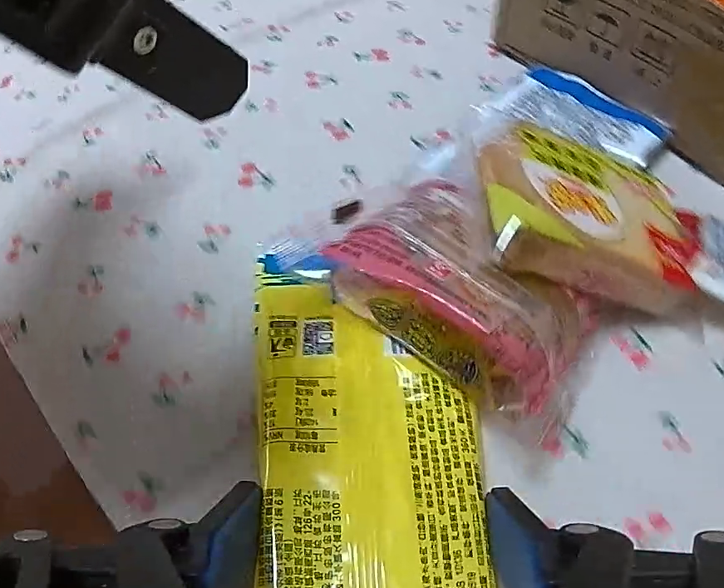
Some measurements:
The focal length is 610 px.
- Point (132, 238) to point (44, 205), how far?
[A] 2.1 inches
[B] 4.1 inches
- [A] 2.1 inches
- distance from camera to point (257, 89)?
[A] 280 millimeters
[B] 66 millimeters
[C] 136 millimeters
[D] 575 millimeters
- [A] 280 millimeters
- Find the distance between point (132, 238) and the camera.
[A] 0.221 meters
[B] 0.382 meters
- [A] 0.221 meters
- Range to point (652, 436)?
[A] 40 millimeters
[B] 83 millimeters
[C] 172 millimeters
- [C] 172 millimeters
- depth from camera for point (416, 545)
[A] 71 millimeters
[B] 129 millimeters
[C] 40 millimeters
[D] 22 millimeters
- [B] 129 millimeters
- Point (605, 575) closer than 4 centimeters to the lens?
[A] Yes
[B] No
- [B] No
